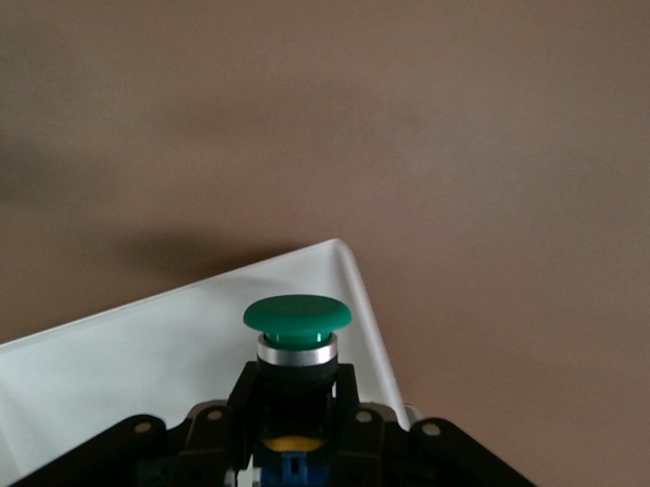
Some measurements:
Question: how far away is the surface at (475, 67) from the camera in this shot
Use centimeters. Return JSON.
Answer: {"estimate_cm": 31.1}

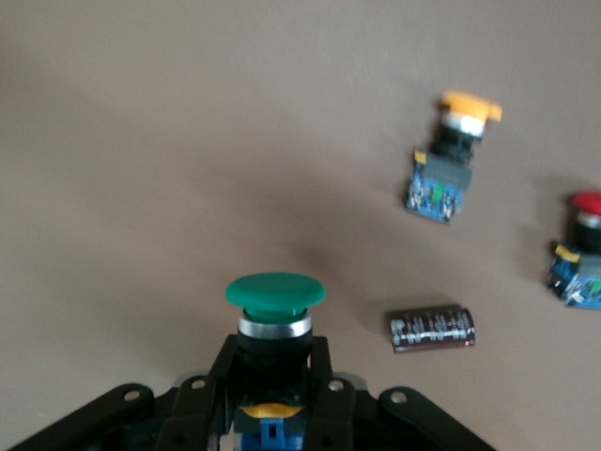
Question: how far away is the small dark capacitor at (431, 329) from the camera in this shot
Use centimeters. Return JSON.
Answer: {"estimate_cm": 27.1}

